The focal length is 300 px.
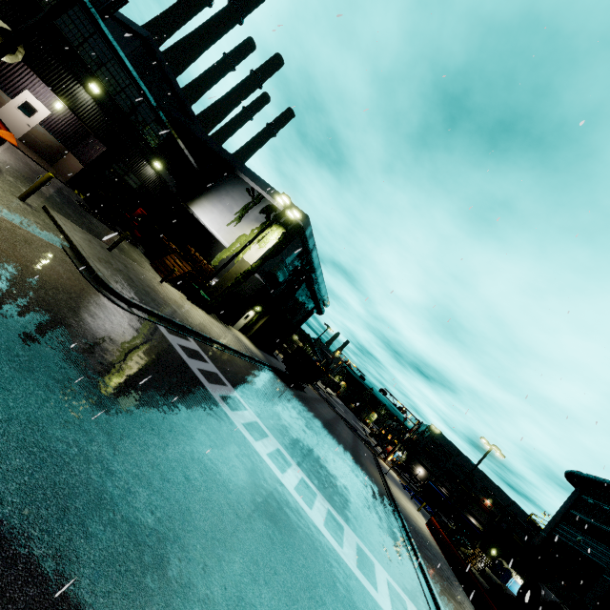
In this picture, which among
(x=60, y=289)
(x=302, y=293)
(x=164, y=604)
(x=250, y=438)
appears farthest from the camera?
(x=302, y=293)

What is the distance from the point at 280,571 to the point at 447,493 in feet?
305

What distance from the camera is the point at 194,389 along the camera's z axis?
10.1m

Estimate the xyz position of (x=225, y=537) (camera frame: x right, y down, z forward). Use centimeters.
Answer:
(-146, 427, 561)

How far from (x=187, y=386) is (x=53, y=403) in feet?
16.4

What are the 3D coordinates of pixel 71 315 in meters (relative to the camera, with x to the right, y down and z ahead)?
(-5.68, 0.27, 7.41)

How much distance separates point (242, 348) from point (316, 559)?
17.2 meters

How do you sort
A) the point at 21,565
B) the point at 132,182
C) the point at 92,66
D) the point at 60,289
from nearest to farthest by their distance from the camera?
the point at 21,565 → the point at 60,289 → the point at 92,66 → the point at 132,182

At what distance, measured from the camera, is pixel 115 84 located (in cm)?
1805

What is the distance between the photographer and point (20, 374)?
4781 millimetres

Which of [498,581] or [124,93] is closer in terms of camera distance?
[124,93]

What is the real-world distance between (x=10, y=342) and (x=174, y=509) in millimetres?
3945

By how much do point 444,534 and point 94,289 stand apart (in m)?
30.1

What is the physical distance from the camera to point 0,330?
5.18m

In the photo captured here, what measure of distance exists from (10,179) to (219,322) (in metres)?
15.3

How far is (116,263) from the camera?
13562 mm

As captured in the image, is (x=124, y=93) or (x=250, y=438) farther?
(x=124, y=93)

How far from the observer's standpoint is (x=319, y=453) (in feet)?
58.0

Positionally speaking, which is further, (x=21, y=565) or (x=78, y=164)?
(x=78, y=164)

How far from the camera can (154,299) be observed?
13.9 metres

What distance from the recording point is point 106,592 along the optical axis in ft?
11.0

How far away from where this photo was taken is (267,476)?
30.3 ft

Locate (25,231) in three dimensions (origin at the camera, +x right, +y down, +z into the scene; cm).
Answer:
(-841, -222, 917)
